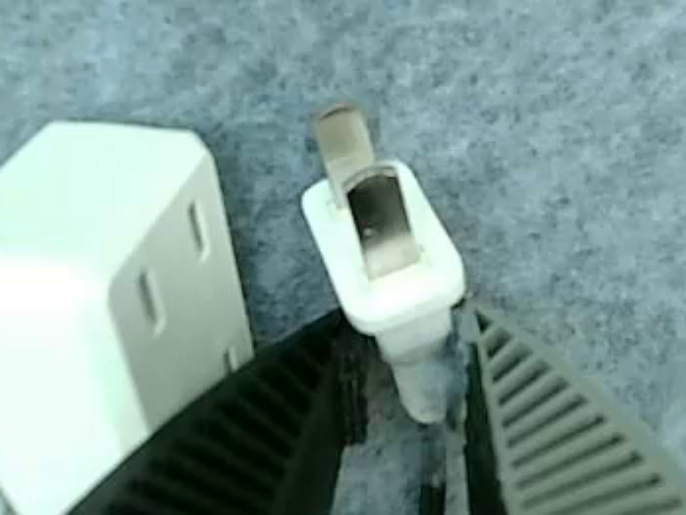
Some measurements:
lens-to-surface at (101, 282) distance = 97 millimetres.
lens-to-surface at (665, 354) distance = 157 millimetres.
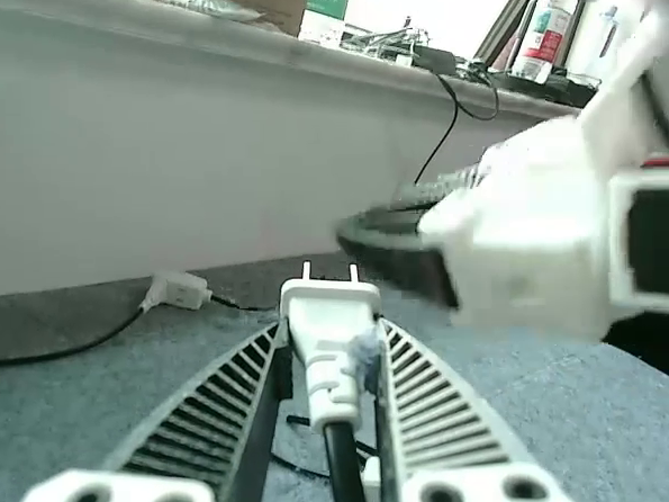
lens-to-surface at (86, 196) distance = 440 millimetres.
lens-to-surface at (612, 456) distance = 421 millimetres.
